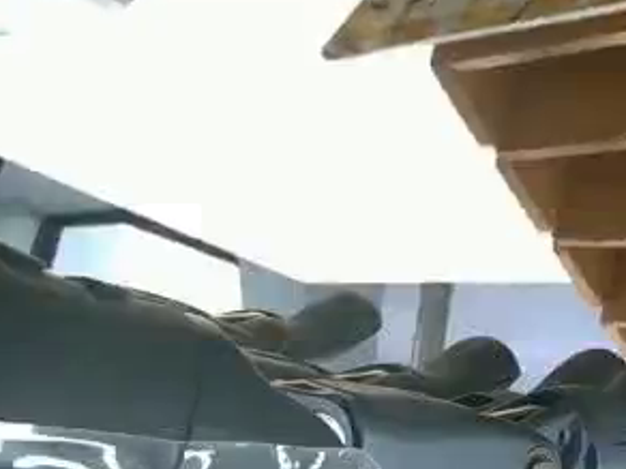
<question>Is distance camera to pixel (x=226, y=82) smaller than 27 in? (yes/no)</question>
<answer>Yes</answer>
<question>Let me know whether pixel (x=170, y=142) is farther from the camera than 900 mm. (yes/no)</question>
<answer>No</answer>
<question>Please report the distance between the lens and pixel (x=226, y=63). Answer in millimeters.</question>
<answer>The camera is 406 mm from pixel (x=226, y=63).</answer>
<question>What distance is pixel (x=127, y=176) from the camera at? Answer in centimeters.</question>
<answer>About 59.9 cm.</answer>
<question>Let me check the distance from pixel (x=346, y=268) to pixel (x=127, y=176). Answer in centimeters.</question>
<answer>Around 20.8 cm, point to point.</answer>
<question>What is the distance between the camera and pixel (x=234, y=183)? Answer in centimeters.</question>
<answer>The depth is 57.4 cm.</answer>
